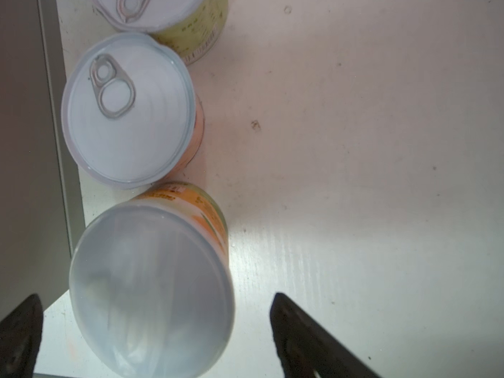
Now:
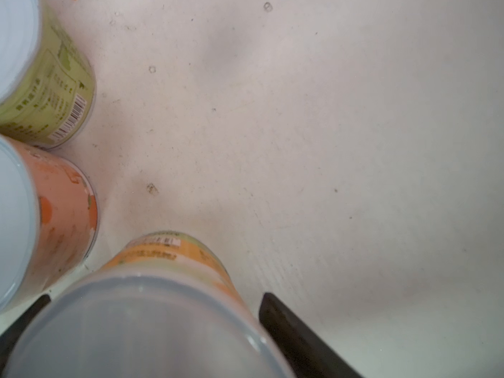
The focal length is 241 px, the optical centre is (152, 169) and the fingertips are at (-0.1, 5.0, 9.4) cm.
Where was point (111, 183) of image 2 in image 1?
[219, 112]
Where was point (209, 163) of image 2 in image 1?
[317, 115]
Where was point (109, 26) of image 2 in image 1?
out of view
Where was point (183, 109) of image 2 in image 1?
[307, 58]
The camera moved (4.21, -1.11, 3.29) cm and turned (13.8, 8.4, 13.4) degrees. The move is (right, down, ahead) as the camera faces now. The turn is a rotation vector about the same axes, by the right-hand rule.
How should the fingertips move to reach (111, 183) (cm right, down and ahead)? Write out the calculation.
Match in image 1: (219, 112)
Lens distortion: small
With the camera's turn undone = (219, 112) rotated by (-13.8, -8.4, -13.4) degrees = (173, 162)
Shift in x = 173 - 111 = 62 px
Pixels from centre = 173 - 152 = 21 px
Depth = (focal length * move right - pixels from centre * move ahead) / shift = (241 * 4.21 - 21 * 3.29) / 62 = (1014.61 - 69.09) / 62 = 945.52 / 62 = 15.3 cm
Right of the camera = (x - centre x) * depth / focal length = (111 - 152) * 15.3 / 241 = -2.6 cm
Down from the camera = (y - centre y) * depth / focal length = (183 - 169) * 15.3 / 241 = 0.9 cm
From the fingertips = (right, down, depth) - fingertips = (-2.6, 0.9, 15.3) - (-0.1, 5.0, 9.4) = (-2.5, -4.1, 5.9) cm
Between the fingers? no
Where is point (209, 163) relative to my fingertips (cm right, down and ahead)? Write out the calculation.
Match in image 1: (317, 115)
Lens distortion: small
With the camera's turn undone = (317, 115) rotated by (-13.8, -8.4, -13.4) degrees = (256, 147)
Shift in x = 256 - 209 = 47 px
Pixels from centre = 256 - 152 = 104 px
Depth = (focal length * move right - pixels from centre * move ahead) / shift = (241 * 4.21 - 104 * 3.29) / 47 = (1014.61 - 342.16) / 47 = 672.45 / 47 = 14.3 cm
Right of the camera = (x - centre x) * depth / focal length = (209 - 152) * 14.3 / 241 = 3.4 cm
Down from the camera = (y - centre y) * depth / focal length = (163 - 169) * 14.3 / 241 = -0.4 cm
From the fingertips = (right, down, depth) - fingertips = (3.4, -0.4, 14.3) - (-0.1, 5.0, 9.4) = (3.5, -5.4, 4.9) cm
Between the fingers? no
